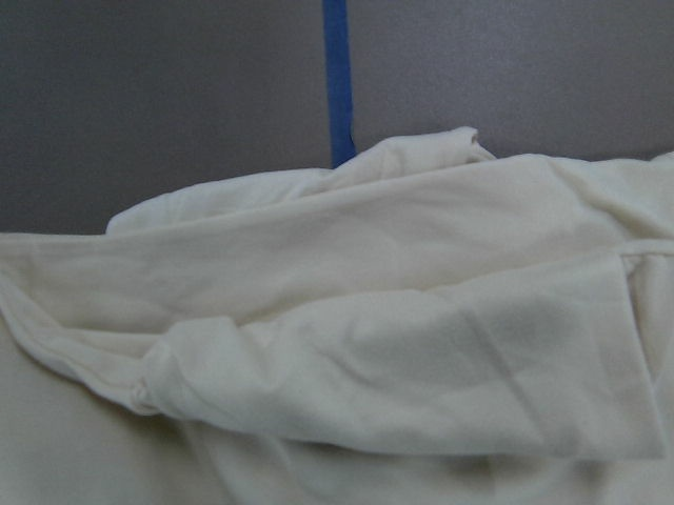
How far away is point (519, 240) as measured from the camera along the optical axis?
0.580ft

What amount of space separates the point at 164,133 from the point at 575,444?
186mm

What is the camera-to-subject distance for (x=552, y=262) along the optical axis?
0.16m

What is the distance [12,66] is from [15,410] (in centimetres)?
13.9

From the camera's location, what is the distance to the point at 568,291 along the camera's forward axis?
15.2cm

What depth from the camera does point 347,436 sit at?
0.15 metres

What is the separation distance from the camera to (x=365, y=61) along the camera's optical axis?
7.87 inches

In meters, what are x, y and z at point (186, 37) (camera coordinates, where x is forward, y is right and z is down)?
(0.202, -0.063, -0.089)

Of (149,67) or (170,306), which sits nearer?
(170,306)

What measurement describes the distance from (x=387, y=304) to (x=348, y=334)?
0.02 meters

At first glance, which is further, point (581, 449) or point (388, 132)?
point (388, 132)

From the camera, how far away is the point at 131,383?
0.17 meters

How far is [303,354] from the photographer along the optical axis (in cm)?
15.6

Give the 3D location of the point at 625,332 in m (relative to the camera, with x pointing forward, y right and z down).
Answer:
(0.149, 0.088, 0.025)

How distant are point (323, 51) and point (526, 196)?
100 millimetres

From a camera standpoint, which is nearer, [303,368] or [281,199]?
[303,368]

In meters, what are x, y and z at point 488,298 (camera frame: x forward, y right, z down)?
(0.155, 0.048, 0.015)

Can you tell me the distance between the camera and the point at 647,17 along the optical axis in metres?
0.20

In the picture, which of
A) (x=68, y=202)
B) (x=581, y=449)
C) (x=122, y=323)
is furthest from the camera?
(x=68, y=202)

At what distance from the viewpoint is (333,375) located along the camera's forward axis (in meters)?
0.15

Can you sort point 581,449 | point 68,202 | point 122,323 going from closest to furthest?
point 581,449, point 122,323, point 68,202

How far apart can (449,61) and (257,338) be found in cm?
13.4

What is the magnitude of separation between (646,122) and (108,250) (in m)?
0.21
